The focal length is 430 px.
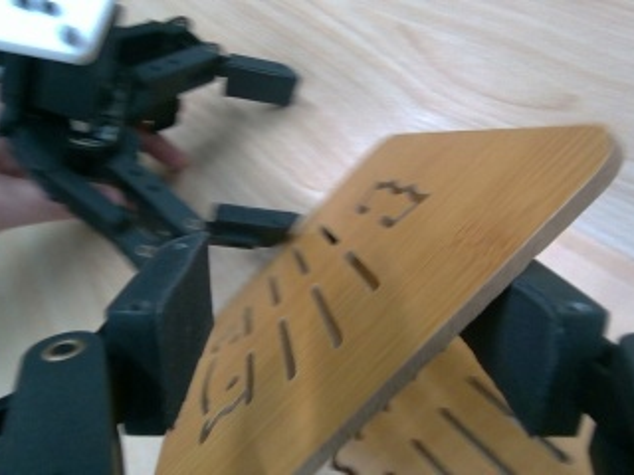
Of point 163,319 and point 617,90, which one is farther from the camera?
point 617,90

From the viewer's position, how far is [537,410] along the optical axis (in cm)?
7.0

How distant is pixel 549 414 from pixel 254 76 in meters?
0.206

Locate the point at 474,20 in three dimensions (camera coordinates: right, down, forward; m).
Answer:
(0.077, -0.106, 0.213)

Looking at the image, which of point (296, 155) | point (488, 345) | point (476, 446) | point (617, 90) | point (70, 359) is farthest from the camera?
point (296, 155)

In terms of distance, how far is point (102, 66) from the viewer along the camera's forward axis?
174mm

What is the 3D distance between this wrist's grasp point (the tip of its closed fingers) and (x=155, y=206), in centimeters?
9.5

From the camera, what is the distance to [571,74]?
18.3 cm

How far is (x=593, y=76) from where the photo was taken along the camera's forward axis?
17.9 cm

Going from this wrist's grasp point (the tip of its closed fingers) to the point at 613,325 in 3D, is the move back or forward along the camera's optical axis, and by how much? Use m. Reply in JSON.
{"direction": "forward", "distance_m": 0.029}

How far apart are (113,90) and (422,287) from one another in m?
0.167

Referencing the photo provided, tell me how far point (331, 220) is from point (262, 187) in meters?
0.075

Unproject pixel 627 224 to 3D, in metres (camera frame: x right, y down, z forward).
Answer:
(0.109, -0.005, 0.155)

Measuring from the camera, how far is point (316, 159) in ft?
0.736

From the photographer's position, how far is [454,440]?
13.9cm

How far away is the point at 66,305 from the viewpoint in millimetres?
271

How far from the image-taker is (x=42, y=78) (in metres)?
0.157

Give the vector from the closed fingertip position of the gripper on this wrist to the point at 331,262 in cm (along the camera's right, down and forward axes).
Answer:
(0.1, 0.1, 2.2)

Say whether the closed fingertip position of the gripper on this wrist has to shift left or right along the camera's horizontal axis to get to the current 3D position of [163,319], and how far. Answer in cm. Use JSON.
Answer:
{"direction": "left", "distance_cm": 2.8}

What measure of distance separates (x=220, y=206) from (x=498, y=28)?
15.4 cm

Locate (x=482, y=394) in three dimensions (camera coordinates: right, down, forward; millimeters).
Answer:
(53, 51, 141)

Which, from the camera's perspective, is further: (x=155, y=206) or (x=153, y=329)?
(x=155, y=206)

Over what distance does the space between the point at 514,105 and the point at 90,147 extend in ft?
0.591

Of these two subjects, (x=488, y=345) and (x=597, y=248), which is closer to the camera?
(x=488, y=345)

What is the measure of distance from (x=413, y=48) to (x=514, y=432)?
18.1 centimetres

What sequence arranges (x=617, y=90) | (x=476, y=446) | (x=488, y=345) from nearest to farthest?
(x=488, y=345), (x=476, y=446), (x=617, y=90)

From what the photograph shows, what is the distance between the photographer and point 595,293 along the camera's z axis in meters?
0.147
